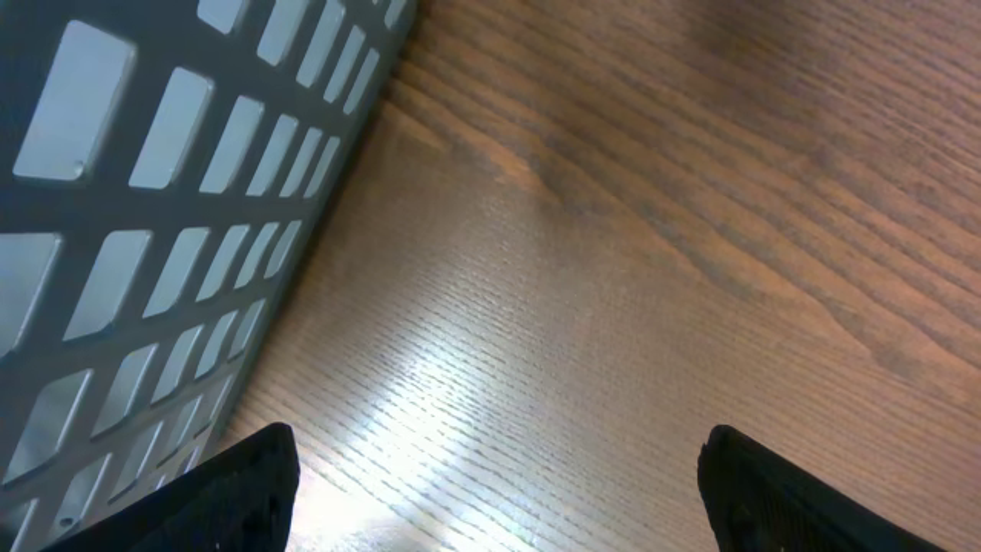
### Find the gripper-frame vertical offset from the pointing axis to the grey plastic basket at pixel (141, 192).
up by 4.3 centimetres

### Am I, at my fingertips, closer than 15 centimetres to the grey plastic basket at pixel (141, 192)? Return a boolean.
true

